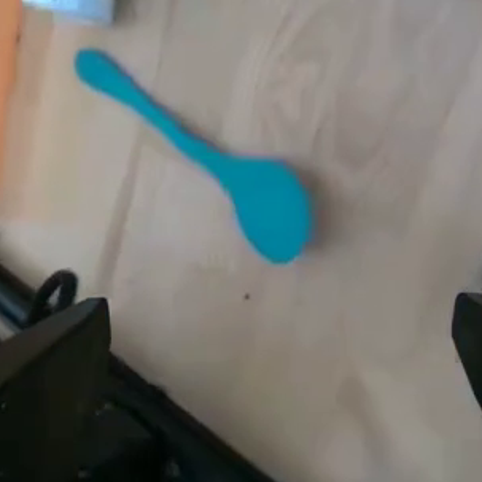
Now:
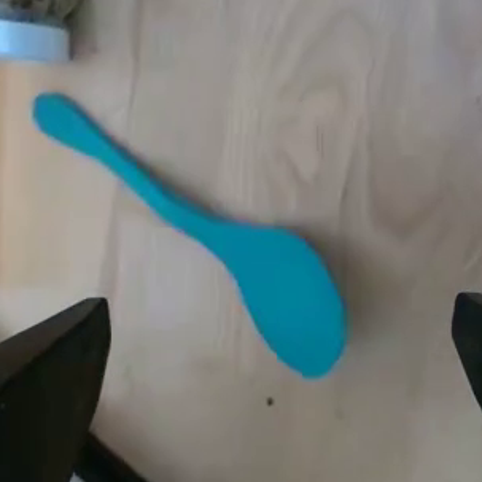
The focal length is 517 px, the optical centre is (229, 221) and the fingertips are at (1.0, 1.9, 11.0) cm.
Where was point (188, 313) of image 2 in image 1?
[189, 229]
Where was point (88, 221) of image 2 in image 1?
[111, 159]
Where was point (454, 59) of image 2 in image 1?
[398, 45]
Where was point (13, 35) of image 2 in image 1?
out of view
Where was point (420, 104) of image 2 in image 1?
[374, 74]
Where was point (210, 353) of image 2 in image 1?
[203, 261]
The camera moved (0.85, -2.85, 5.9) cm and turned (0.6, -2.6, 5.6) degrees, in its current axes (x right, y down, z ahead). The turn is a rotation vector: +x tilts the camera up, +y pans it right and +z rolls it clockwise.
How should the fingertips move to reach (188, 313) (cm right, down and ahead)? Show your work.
In image 1: (189, 229)
Lens distortion: small
Without the rotation = (189, 229) rotated by (-0.6, 2.6, -5.6) degrees = (214, 237)
Shift in y = 237 - 313 = -76 px
Pixels from centre = 237 - 221 = 16 px
Depth = (focal length * move down - pixels from centre * move ahead) / shift = (517 * (-2.85) - 16 * 5.9) / (-76) = (-1473.45 - 94.4) / (-76) = -1567.85 / (-76) = 20.6 cm
Right of the camera = (x - centre x) * depth / focal length = (188 - 229) * 20.6 / 517 = -1.6 cm
Down from the camera = (y - centre y) * depth / focal length = (313 - 221) * 20.6 / 517 = 3.7 cm
From the fingertips = (right, down, depth) - fingertips = (-1.6, 3.7, 20.6) - (1.0, 1.9, 11.0) = (-2.6, 1.8, 9.6) cm
Between the fingers? no
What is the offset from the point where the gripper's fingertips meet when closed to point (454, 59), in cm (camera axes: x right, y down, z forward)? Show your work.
In image 1: (398, 45)
Lens distortion: small
Without the rotation = (398, 45) rotated by (-0.6, 2.6, -5.6) degrees = (406, 31)
Shift in x = 406 - 454 = -48 px
Pixels from centre = 406 - 229 = 177 px
Depth = (focal length * move right - pixels from centre * move ahead) / shift = (517 * 0.85 - 177 * 5.9) / (-48) = (439.45 - 1044.3) / (-48) = -604.85 / (-48) = 12.6 cm
Right of the camera = (x - centre x) * depth / focal length = (454 - 229) * 12.6 / 517 = 5.5 cm
Down from the camera = (y - centre y) * depth / focal length = (59 - 221) * 12.6 / 517 = -3.9 cm
From the fingertips = (right, down, depth) - fingertips = (5.5, -3.9, 12.6) - (1.0, 1.9, 11.0) = (4.5, -5.8, 1.6) cm
Between the fingers? no
